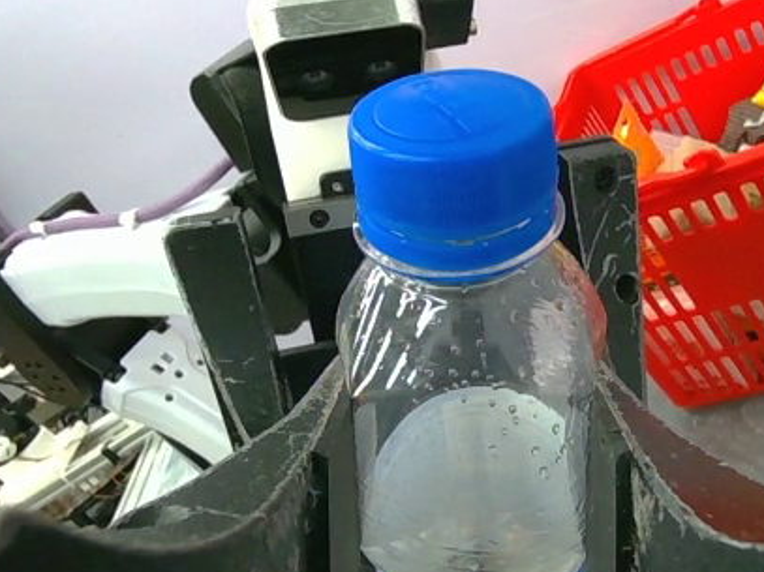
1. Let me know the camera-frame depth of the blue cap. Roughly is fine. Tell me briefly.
0.10 meters, roughly.
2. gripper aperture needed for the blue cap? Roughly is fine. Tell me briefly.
Around 0.03 meters, I'd say.
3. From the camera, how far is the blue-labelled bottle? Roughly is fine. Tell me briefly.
Its depth is about 0.11 meters.
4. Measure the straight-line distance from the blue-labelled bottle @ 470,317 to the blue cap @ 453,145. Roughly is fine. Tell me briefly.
They're about 0.03 meters apart.
